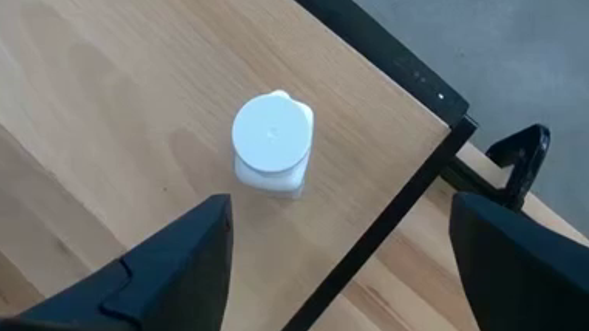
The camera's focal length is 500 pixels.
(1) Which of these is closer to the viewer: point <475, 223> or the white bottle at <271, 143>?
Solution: Point <475, 223>, it seems.
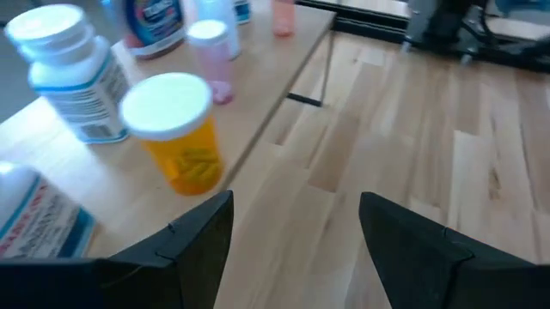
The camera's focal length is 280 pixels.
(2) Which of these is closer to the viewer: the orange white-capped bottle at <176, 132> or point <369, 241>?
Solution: Point <369, 241>, it seems.
